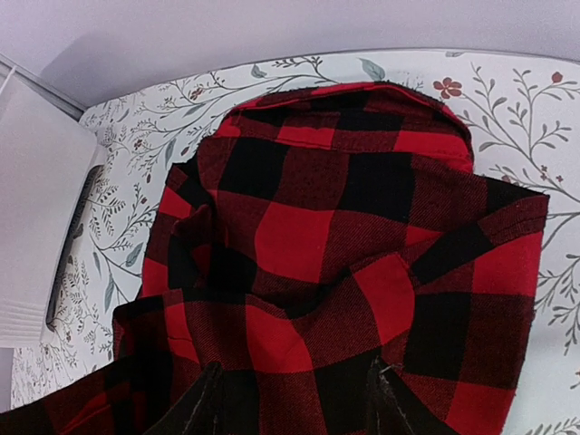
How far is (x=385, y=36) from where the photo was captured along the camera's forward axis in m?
0.206

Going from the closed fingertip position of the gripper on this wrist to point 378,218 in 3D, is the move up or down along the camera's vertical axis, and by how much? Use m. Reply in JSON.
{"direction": "up", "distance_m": 0.051}

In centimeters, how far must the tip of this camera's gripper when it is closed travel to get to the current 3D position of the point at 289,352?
6.6

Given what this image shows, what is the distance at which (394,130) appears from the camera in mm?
152

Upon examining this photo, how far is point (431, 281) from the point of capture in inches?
5.09

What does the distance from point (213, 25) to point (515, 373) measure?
325 mm

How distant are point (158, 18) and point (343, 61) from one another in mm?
188

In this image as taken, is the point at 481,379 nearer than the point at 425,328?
Yes

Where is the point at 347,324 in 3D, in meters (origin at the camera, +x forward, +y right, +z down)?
(0.145, 0.028, 0.054)

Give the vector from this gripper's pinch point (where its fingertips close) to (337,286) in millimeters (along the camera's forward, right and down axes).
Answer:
(54, 21, -18)

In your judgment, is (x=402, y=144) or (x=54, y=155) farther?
(x=54, y=155)

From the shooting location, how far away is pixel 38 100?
0.820 ft

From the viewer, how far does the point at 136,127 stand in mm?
336

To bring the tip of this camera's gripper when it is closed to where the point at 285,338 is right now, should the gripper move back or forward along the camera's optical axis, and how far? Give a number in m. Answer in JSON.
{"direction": "forward", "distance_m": 0.060}

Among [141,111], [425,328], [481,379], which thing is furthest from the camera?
[141,111]

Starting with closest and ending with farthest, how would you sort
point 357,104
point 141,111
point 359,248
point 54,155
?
point 359,248 → point 357,104 → point 54,155 → point 141,111

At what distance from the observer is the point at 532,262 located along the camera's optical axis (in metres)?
0.098

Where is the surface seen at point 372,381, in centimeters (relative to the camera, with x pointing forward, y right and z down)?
(8.1, 2.4, 5.0)

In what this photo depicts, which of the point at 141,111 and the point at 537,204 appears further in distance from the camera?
the point at 141,111

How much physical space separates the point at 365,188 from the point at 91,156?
34.5 centimetres

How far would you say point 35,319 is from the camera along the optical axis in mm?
279

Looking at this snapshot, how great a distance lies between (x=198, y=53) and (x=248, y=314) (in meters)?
0.269

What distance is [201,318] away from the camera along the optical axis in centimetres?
15.4

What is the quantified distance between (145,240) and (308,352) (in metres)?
0.182

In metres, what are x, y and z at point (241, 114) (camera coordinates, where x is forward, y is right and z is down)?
(0.199, -0.034, -0.068)

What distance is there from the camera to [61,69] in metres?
0.356

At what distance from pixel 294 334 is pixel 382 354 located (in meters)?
0.047
